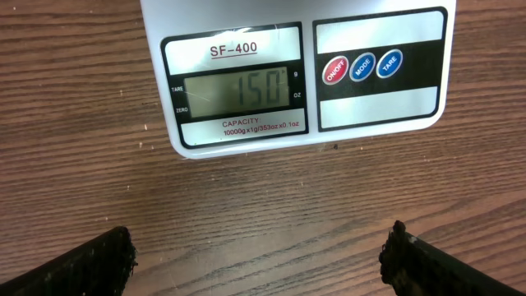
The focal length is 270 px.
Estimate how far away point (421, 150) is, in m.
0.167
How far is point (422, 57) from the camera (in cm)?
13.7
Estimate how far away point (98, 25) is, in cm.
14.2
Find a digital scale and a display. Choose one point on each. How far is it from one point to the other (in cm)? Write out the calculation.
Digital scale: pixel (285, 73), depth ≈ 13.4 cm
Display: pixel (249, 90), depth ≈ 13.5 cm
Offset across the image ≈ 2.0 cm
Depth offset = 13.5 - 13.4 = 0.1 cm
Total distance = √(offset across the image² + depth offset²) = √(2.0² + 0.1²) = 2.0 cm
